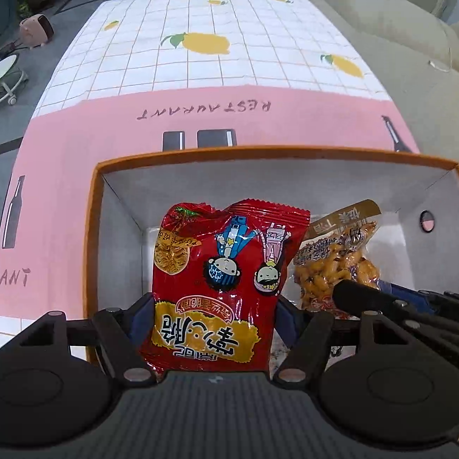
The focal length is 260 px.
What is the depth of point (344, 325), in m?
0.09
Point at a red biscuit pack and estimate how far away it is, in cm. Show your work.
Location: (219, 263)
Edge pixels: (153, 279), (277, 296)
Size in pixels = sqrt((277 - 153)^2 + (296 - 279)^2) = 125 px
Actual size ≈ 6.5 cm
Distance = focal length * actual size / size in pixels = 260 * 6.5 / 125 = 13.5 cm
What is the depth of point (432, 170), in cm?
16.4
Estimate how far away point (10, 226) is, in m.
0.25
